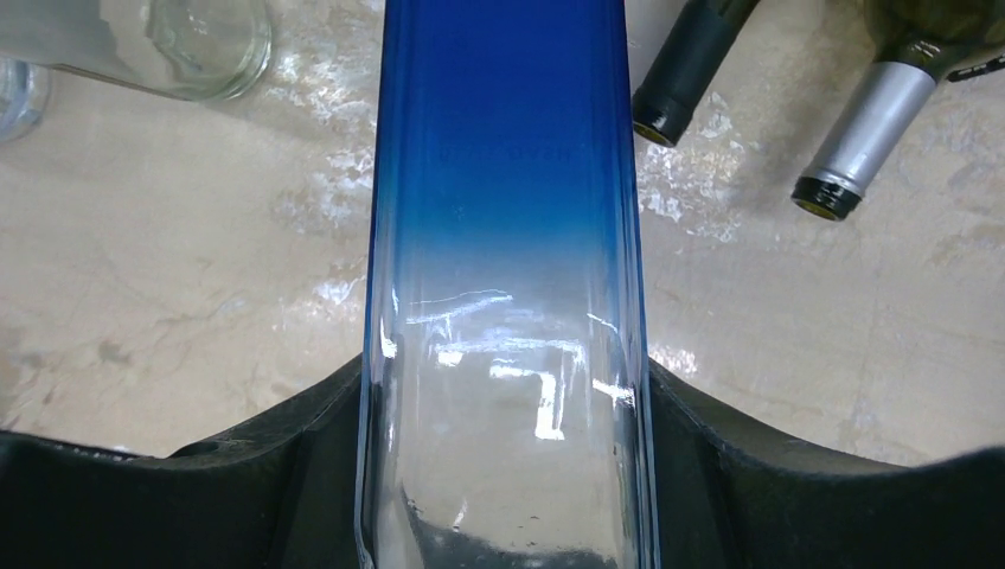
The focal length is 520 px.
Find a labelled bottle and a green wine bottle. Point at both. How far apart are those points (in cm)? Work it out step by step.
Labelled bottle: pixel (710, 23), depth ≈ 22.4 cm
Green wine bottle: pixel (933, 34), depth ≈ 22.4 cm
Difference across the image ≈ 9.9 cm
Depth difference = 22.4 - 22.4 = 0.0 cm
Straight-line distance = √(difference across the image² + depth difference²) = √(9.9² + 0.0²) = 9.9 cm
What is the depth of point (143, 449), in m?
0.352
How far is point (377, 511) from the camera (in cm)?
11.4
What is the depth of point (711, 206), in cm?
29.9
